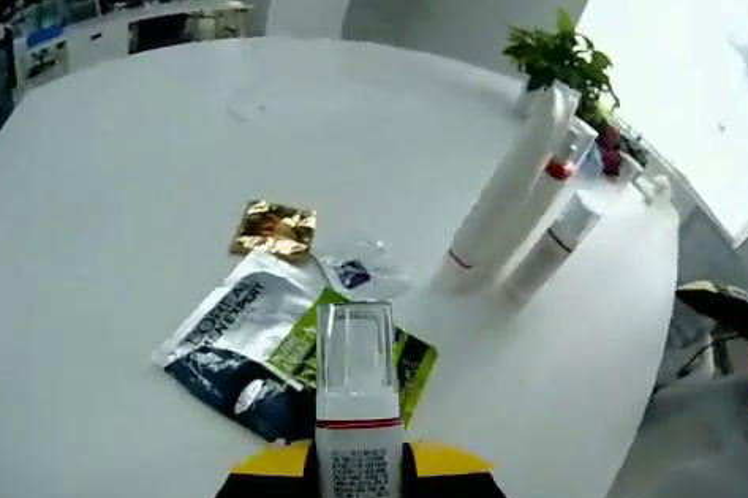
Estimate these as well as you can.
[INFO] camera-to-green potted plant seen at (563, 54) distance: 59.8cm
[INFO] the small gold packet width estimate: 6.4cm
